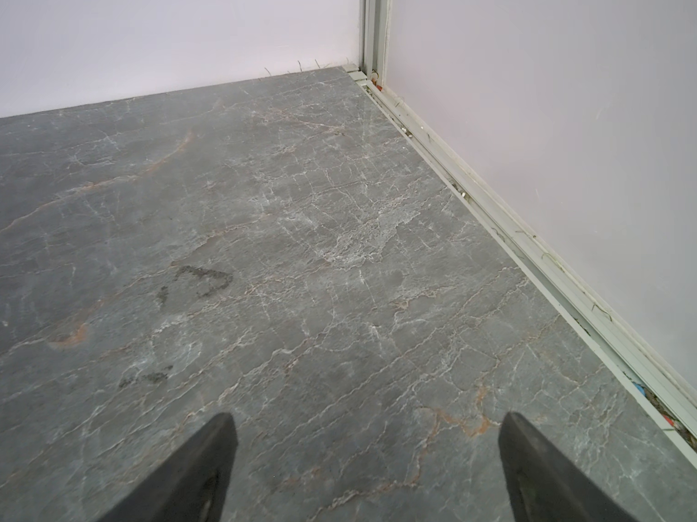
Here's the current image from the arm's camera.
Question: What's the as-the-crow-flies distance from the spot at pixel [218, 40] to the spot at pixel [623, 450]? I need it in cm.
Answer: 55.5 cm

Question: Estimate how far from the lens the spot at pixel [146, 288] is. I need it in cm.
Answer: 23.0 cm

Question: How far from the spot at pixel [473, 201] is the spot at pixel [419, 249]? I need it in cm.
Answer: 11.1 cm

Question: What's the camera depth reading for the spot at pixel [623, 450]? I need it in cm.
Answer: 16.6 cm

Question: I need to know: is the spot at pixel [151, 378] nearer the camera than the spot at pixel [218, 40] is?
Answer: Yes

